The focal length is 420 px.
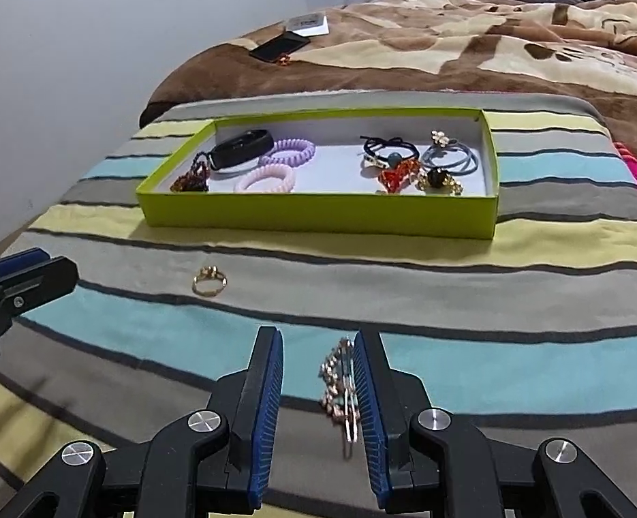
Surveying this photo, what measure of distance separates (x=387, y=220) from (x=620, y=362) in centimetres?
16.9

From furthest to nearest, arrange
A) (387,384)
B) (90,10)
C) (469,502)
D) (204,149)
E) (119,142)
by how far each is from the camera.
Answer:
(119,142) > (90,10) > (204,149) > (387,384) > (469,502)

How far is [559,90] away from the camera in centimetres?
59.1

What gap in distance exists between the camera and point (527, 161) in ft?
1.066

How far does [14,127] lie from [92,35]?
459 mm

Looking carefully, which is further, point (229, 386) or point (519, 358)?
point (519, 358)

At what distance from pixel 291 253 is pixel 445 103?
0.282 m

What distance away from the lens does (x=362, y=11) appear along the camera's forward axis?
1.145m

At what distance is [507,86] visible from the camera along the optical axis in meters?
0.629

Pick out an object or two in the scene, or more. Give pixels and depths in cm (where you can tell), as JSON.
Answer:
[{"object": "gold ring", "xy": [209, 281]}, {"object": "hair clip", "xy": [342, 385], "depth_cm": 19.7}]

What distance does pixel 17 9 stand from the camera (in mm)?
993

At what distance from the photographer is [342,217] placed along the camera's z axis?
0.277 meters

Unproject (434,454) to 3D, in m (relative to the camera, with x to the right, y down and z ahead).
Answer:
(0.022, 0.038, 0.072)

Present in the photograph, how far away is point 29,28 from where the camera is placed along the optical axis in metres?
1.061

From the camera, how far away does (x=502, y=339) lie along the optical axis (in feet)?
0.657

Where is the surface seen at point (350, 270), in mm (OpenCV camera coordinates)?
(20, 7, 259)

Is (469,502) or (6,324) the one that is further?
(6,324)

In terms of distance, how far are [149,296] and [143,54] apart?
156.9cm
